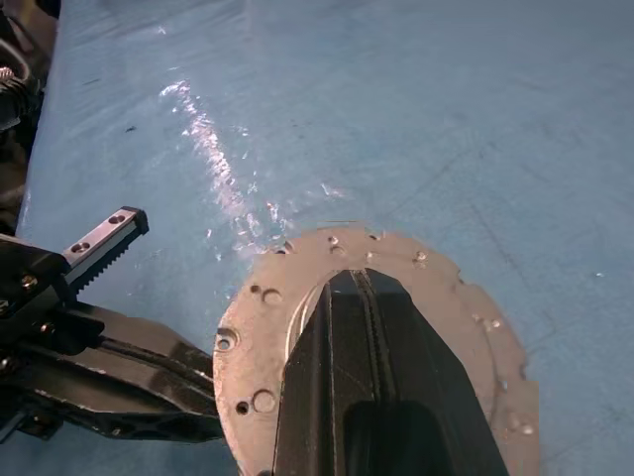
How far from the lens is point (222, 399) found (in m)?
0.09

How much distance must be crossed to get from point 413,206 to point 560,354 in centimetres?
11.0

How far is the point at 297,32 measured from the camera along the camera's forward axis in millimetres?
416

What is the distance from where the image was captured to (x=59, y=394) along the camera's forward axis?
116 millimetres

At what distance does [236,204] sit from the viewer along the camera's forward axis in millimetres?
259

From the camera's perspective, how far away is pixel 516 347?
10.1cm

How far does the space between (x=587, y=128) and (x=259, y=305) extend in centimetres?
26.5

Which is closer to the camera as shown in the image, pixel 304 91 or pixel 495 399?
pixel 495 399

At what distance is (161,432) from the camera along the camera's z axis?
123 mm

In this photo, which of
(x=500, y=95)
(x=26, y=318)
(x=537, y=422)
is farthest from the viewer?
(x=500, y=95)

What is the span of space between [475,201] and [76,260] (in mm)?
209

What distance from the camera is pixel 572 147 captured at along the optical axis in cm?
25.0

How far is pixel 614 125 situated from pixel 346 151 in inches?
6.95

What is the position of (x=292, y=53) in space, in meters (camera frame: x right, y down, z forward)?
(-0.020, -0.180, 0.384)

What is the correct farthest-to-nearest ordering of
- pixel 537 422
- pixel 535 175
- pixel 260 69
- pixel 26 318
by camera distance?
pixel 260 69 > pixel 535 175 > pixel 26 318 > pixel 537 422

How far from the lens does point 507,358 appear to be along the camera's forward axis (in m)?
0.10

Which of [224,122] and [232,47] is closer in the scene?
[224,122]

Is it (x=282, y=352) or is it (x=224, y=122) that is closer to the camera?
(x=282, y=352)

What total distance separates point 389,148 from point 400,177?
0.100 ft

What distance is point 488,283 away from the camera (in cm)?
19.7

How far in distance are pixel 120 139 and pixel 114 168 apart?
39mm

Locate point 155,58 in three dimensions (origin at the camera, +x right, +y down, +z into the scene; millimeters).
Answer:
(-173, -196, 427)

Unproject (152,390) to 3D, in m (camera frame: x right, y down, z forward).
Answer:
(-0.048, 0.045, 0.115)
